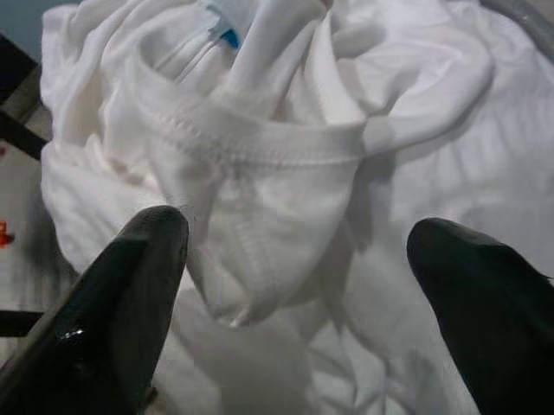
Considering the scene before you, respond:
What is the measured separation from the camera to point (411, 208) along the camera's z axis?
0.526ft

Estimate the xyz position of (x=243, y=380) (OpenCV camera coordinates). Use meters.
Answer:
(-0.015, 0.075, 0.152)

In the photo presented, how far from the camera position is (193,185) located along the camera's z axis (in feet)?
0.372

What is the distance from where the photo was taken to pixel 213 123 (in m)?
0.110

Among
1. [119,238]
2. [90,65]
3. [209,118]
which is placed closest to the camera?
[119,238]

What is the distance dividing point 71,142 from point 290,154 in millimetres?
126

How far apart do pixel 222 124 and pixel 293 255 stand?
0.048 metres

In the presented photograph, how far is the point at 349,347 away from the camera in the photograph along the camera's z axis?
0.154 metres

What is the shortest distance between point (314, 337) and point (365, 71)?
134 mm

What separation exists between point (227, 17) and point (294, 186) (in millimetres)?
98

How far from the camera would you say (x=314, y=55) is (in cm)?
16.0

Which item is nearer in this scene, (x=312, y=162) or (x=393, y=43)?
(x=312, y=162)

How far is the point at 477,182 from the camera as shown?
16.6 centimetres

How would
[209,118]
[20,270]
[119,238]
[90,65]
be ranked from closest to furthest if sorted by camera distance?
[119,238]
[209,118]
[90,65]
[20,270]

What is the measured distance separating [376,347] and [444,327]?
0.077m

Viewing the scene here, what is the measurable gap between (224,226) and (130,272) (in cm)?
5.0

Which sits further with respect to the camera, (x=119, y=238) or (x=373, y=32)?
(x=373, y=32)

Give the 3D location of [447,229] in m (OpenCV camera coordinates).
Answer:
(0.044, 0.006, 0.091)

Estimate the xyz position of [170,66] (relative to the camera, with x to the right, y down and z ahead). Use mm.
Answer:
(-47, -62, 153)

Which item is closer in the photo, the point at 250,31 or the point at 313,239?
the point at 313,239

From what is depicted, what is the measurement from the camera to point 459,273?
0.079 metres

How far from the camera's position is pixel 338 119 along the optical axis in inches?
5.43

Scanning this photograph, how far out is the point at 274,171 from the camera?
114mm
